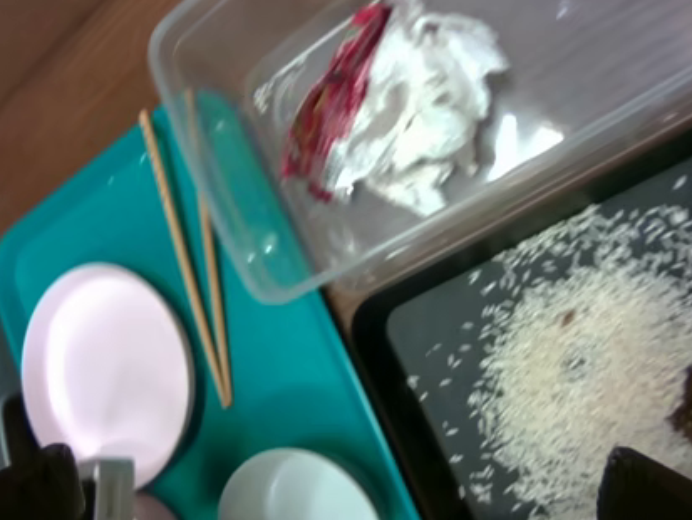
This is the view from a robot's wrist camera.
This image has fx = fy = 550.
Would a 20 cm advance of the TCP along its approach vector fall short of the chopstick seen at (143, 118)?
yes
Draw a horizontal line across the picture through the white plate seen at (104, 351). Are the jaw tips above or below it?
below
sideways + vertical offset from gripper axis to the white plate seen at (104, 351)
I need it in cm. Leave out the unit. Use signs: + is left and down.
[20.2, 18.2]
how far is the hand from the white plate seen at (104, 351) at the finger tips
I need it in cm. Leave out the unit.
42.4
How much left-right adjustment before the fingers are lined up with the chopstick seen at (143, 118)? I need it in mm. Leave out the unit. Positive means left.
155
